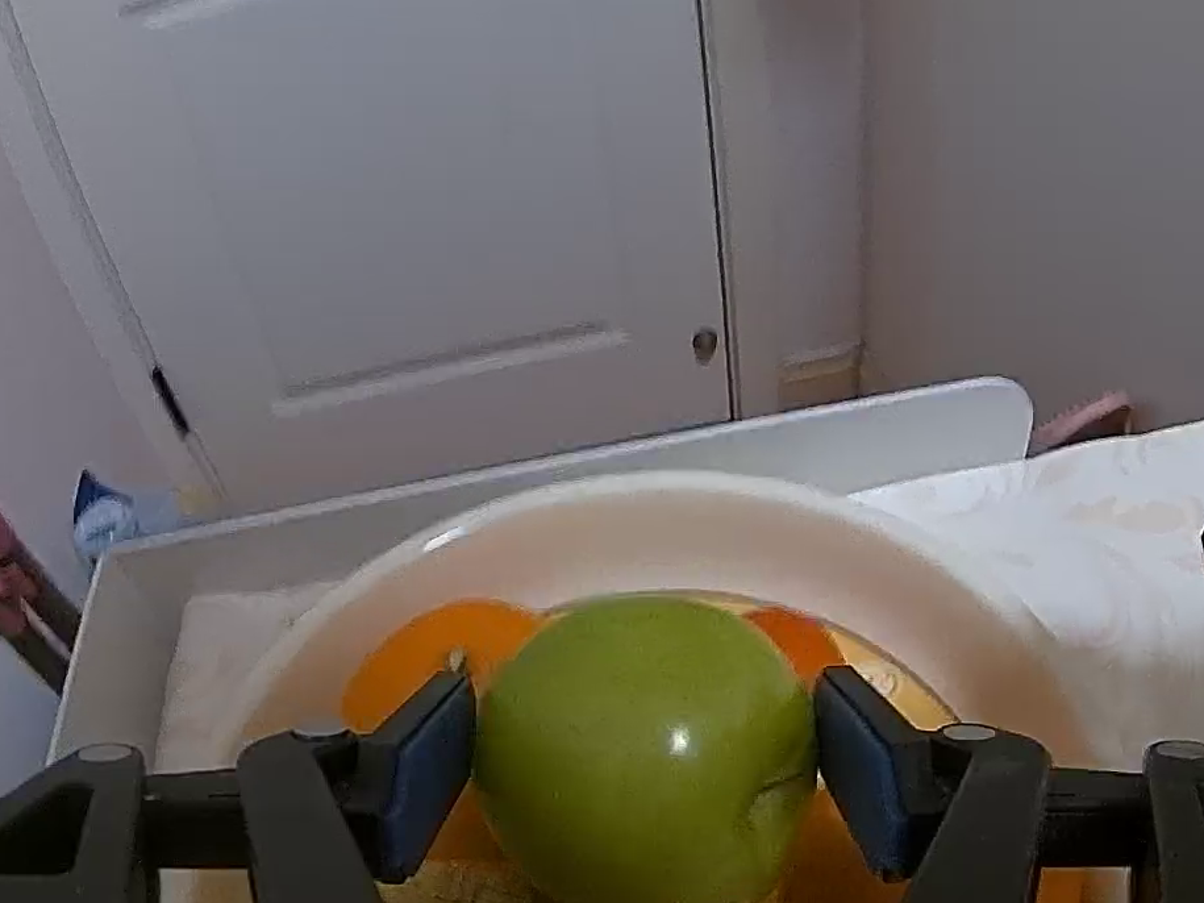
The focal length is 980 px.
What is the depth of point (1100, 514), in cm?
27.0
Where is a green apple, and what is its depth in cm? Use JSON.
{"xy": [646, 754], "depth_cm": 12.1}
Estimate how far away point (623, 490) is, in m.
0.253
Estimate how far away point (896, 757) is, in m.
0.107
